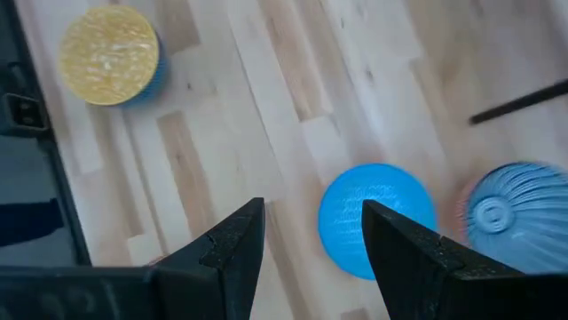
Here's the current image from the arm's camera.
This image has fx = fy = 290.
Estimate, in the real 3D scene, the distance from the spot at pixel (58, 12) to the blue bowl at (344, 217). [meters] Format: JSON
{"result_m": 0.481}

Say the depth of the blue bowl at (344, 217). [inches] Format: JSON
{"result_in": 11.5}

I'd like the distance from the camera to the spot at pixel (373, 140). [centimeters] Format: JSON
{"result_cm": 35.5}

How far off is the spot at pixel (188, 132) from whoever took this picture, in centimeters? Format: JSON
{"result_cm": 37.6}

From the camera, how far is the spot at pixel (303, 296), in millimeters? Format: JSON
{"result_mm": 351}

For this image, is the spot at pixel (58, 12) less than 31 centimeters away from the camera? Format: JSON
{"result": false}

